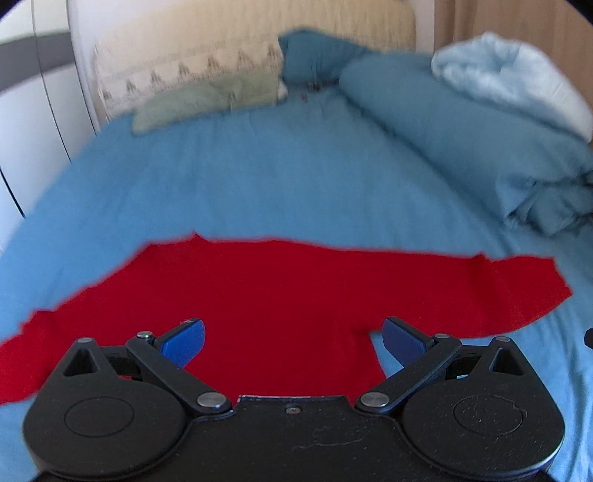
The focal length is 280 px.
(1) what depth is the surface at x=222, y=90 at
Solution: I'd estimate 90 cm.
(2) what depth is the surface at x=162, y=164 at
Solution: That's 64 cm.
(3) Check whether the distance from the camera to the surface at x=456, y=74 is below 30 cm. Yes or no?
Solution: No.
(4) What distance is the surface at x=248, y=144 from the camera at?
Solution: About 68 cm from the camera.
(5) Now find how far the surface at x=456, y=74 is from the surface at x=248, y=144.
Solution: It comes to 58 cm.
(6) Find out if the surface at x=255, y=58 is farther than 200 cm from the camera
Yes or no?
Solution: No.
